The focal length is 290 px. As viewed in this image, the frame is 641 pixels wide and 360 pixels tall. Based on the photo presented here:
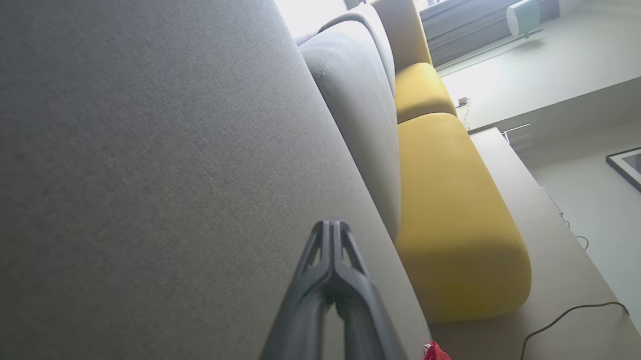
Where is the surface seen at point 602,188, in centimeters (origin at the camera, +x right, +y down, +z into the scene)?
(143.7, 4.3, 137.5)

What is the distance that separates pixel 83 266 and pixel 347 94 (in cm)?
63.9

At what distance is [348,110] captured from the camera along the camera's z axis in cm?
68.8

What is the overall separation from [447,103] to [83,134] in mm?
1799

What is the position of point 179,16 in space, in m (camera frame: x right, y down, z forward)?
(-0.105, -0.123, 0.215)

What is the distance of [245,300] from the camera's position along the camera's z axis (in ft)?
0.651

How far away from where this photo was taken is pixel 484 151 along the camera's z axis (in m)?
1.608

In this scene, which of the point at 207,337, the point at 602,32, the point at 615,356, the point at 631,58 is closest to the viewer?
the point at 207,337

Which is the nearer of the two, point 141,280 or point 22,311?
point 22,311

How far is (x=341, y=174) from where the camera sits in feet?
1.338

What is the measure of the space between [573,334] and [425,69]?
76.34 inches

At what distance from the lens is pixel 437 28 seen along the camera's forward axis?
10.001 feet

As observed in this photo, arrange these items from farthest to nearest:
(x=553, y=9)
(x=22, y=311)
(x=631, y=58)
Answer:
(x=553, y=9)
(x=631, y=58)
(x=22, y=311)

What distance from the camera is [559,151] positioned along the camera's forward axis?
170.8 cm

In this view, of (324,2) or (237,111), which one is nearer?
(237,111)

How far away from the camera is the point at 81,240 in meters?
0.129

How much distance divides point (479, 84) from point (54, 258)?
107.14 inches

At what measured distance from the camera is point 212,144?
8.08 inches

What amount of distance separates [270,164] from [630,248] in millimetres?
1599

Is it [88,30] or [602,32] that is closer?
[88,30]

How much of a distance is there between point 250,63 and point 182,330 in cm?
23.0

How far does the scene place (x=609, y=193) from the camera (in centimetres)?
133.4

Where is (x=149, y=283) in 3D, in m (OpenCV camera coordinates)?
(-0.089, 0.054, 0.150)
